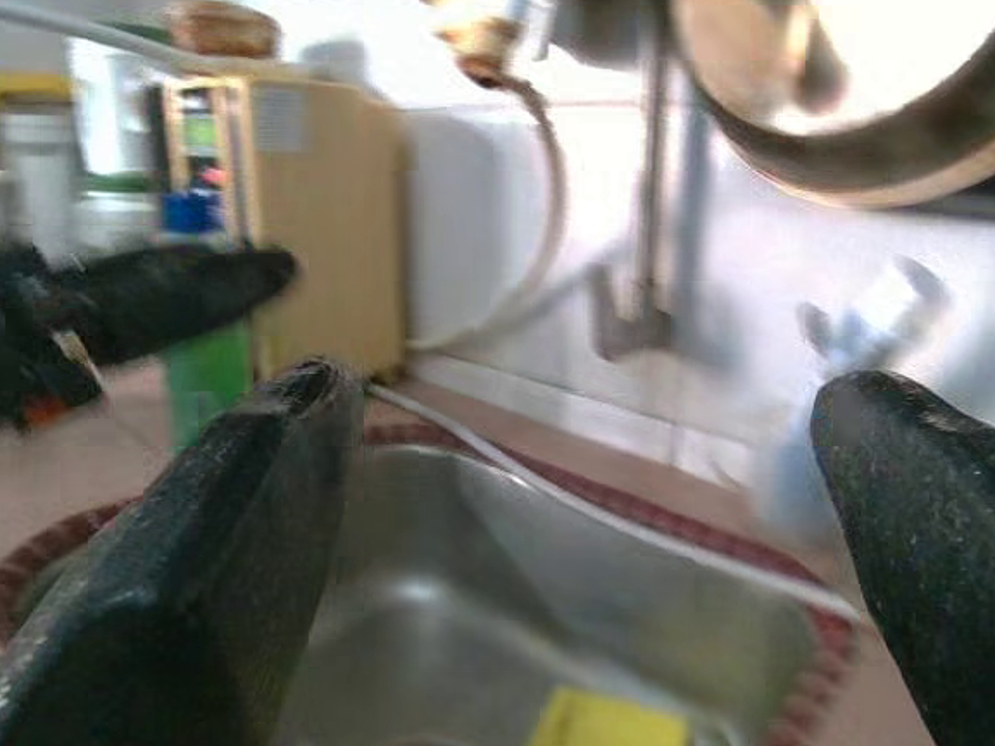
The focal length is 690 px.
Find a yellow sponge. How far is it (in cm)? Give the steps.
Pixel: (592, 734)
Endpoints: (535, 732), (687, 732)
Span in the image = 687 - 535 = 152 px
True span ≈ 10.2 cm
Depth = focal length * true span / span in the image = 690 * 10.2 / 152 = 46.3 cm
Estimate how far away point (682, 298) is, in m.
0.534
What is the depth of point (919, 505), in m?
0.073
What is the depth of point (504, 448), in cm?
59.1
